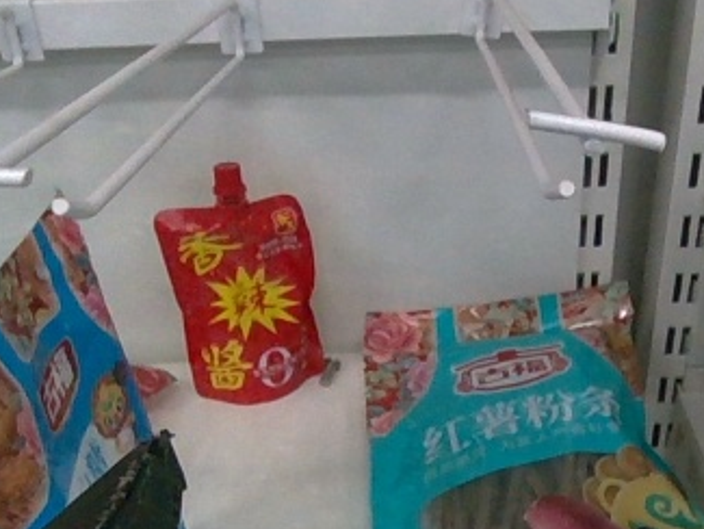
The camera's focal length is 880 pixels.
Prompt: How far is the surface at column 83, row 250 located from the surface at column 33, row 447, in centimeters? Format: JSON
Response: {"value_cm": 10.0}

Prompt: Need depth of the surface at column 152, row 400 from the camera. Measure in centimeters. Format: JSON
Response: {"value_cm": 64.3}

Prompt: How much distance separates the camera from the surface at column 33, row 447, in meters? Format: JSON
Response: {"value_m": 0.355}

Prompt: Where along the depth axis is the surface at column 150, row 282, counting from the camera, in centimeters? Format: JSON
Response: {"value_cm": 64.6}

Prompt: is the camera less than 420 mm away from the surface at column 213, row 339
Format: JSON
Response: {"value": false}

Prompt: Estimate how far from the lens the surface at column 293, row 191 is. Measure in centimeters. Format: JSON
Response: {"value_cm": 61.5}

